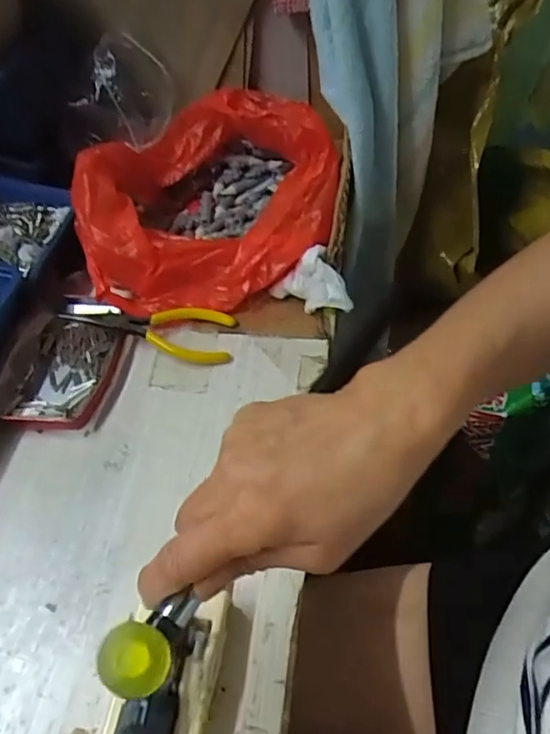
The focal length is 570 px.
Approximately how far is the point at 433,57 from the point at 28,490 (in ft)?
1.397

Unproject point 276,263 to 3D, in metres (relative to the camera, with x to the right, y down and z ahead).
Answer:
(0.001, -0.081, 0.441)

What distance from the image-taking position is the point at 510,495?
0.779 metres

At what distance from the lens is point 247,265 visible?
44.1 cm

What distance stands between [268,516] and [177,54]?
600 mm

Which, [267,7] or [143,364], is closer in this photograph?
[143,364]

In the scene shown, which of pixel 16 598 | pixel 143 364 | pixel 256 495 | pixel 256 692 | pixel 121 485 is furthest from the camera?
pixel 143 364

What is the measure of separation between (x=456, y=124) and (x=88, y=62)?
0.347 meters

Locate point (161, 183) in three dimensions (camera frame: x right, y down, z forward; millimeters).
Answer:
(-107, -173, 535)

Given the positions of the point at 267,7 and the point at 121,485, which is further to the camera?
the point at 267,7

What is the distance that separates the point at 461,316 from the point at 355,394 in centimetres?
7.9

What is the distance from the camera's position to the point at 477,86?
0.521 meters

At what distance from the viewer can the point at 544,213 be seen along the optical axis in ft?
1.873

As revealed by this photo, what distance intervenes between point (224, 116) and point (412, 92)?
0.526 feet

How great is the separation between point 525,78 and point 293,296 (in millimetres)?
366

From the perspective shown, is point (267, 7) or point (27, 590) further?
point (267, 7)

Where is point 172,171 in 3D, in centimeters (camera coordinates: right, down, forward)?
(-9.6, -18.4, 53.4)

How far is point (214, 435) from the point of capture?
38.6 centimetres

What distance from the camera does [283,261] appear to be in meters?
0.441

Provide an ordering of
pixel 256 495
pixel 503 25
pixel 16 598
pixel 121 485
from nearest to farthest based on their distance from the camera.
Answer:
pixel 256 495
pixel 16 598
pixel 121 485
pixel 503 25

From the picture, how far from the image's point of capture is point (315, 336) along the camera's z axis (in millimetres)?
441

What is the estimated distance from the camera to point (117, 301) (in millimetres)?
446

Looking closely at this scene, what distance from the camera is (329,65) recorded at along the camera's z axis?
41.4 cm
